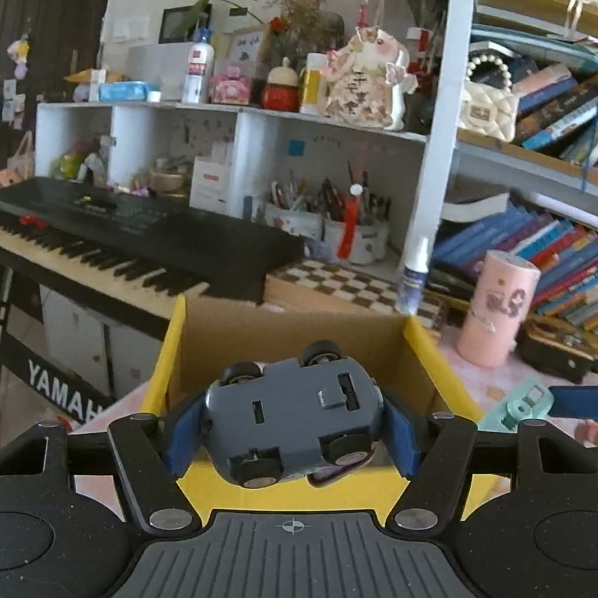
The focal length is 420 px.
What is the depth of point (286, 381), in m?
0.134
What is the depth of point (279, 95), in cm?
76.3
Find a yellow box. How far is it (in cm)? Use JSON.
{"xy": [210, 335], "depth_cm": 40.9}
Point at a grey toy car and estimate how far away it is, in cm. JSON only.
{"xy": [279, 421], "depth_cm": 12.5}
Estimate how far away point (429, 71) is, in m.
0.642
